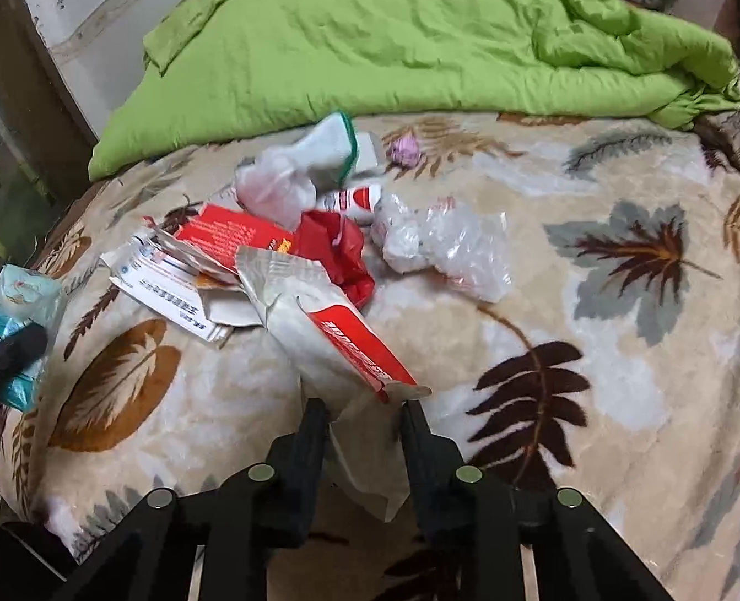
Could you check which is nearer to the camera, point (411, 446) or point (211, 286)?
point (411, 446)
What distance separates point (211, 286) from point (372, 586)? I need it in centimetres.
17.7 cm
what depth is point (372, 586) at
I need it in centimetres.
10.3 cm
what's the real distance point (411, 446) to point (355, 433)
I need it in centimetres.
2.3 cm
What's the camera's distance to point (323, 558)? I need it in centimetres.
11.5 cm
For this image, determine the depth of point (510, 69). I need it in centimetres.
34.0 cm
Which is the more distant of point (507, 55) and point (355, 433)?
point (507, 55)
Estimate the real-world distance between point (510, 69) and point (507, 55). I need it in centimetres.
6.3 cm
